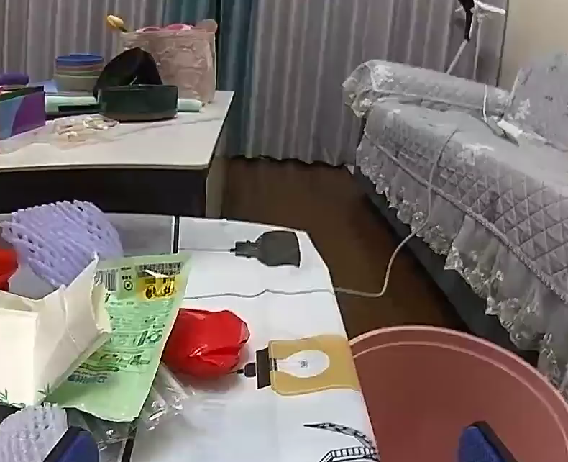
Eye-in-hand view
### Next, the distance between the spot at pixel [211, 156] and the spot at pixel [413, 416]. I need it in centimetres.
about 37.1 centimetres

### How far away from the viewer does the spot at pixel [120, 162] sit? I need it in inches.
about 17.0 inches

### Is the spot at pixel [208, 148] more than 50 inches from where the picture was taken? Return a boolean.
false

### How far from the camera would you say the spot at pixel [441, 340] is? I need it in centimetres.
about 43.6 centimetres

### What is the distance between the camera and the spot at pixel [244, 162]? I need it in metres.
about 2.291 metres

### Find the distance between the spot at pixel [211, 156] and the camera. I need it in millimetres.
about 487 millimetres

